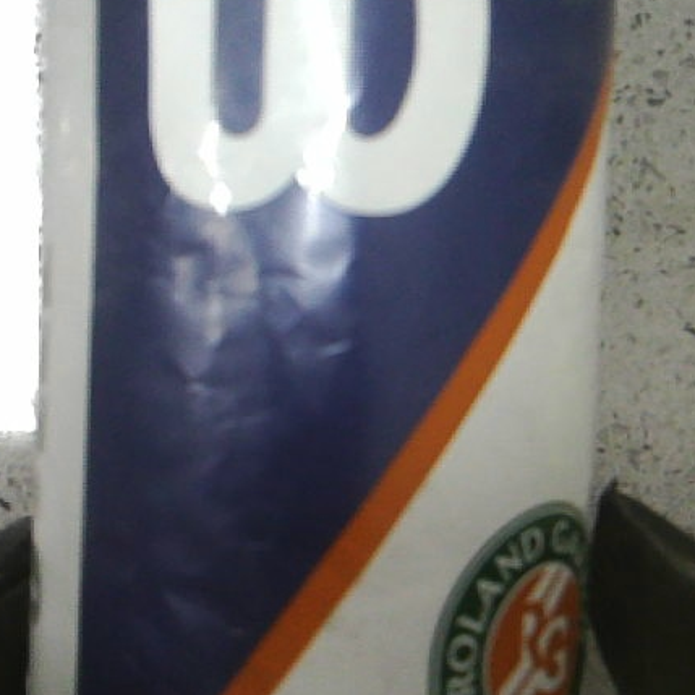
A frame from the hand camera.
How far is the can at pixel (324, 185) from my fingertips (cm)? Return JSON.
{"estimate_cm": 6.7}

